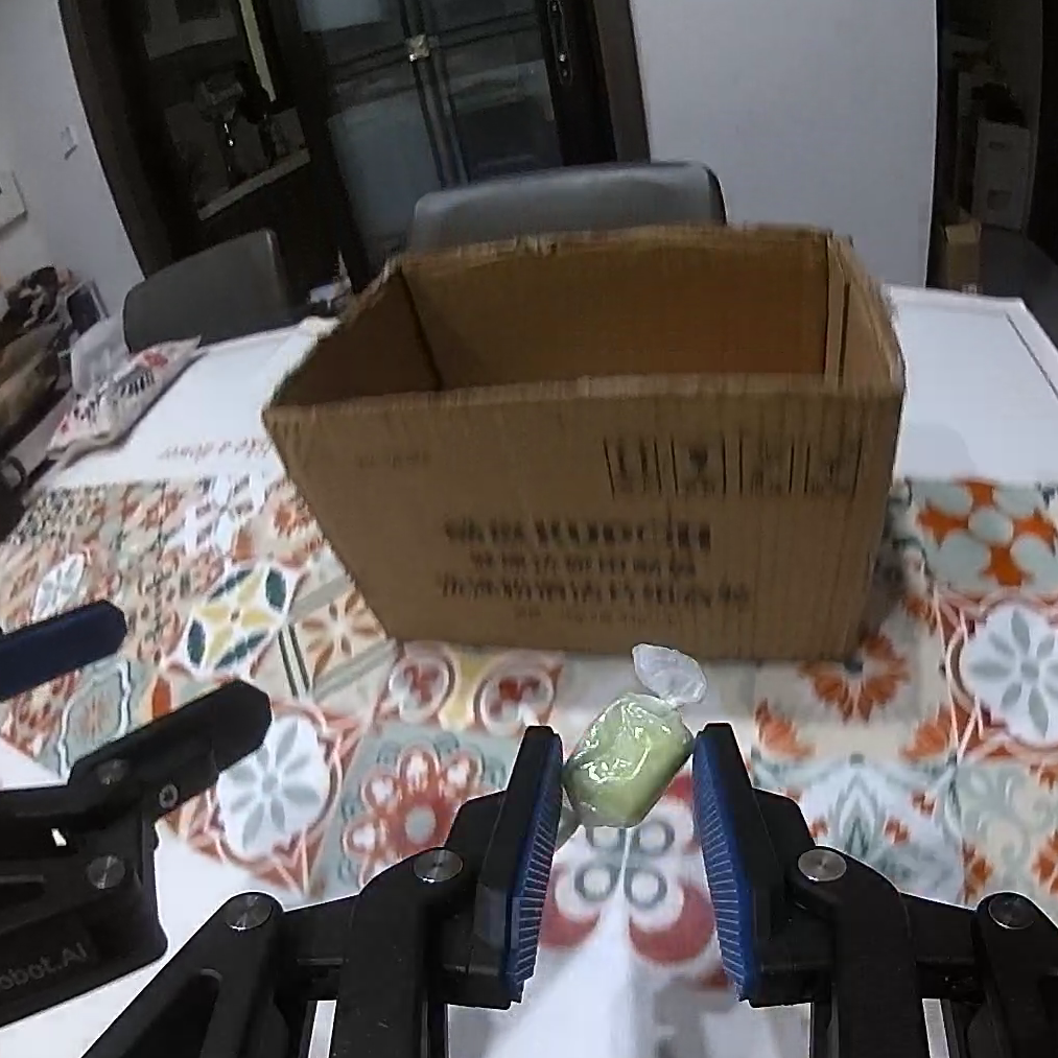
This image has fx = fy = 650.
If an opening were sized for the cardboard box at (603, 443) but the pale green snack needed to pass through, would it be too narrow or too wide?
(A) too wide
(B) too narrow
A
If a lidar swept both from the same distance, which of the cardboard box at (603, 443) or the pale green snack would it hit with more beams?
(A) the cardboard box
(B) the pale green snack
A
